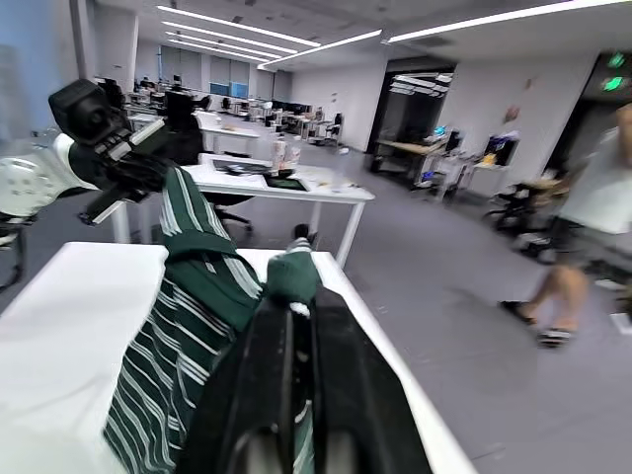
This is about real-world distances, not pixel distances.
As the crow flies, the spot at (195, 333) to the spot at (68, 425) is 35.6 centimeters.
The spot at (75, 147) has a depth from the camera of 27.4 centimeters.
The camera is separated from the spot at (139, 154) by 27.8 centimeters.
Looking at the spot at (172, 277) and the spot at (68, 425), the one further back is the spot at (68, 425).
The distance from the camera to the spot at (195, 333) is 14.7 centimeters.
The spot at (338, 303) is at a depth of 8.0 centimeters.
